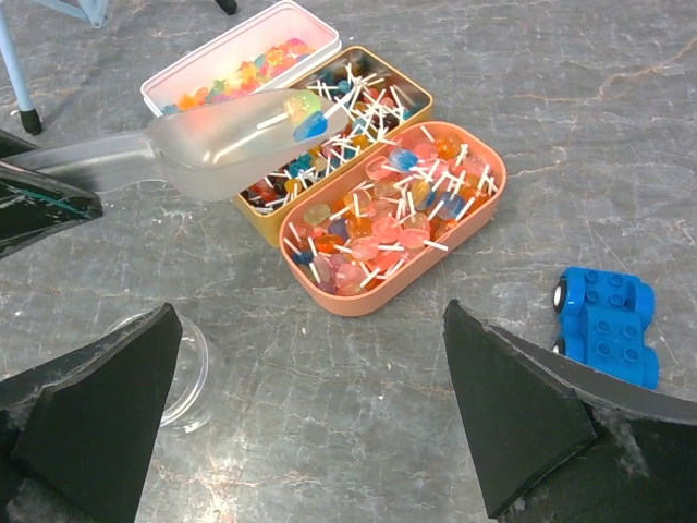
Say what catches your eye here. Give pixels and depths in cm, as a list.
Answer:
- orange tray (347, 308): 35.3 cm

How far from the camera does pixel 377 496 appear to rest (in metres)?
0.316

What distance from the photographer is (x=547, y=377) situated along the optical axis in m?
0.089

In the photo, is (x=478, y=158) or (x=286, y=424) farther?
(x=478, y=158)

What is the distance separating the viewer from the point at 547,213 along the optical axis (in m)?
0.412

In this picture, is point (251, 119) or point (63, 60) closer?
point (251, 119)

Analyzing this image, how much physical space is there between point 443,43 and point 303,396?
0.410 m

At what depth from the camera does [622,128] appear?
1.471 feet

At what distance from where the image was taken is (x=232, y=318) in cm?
38.8

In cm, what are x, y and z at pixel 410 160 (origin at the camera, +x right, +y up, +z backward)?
(5.0, 8.3, -39.1)

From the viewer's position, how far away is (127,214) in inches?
17.80

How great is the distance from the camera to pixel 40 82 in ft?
1.868

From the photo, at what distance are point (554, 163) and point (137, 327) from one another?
1.352 feet

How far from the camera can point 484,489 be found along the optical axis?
11.9 centimetres

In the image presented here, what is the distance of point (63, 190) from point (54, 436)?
18.1cm

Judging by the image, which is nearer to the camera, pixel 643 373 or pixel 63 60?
pixel 643 373

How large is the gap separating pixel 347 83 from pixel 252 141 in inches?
9.73

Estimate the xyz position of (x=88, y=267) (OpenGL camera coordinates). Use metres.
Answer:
(-0.245, -0.006, -0.426)
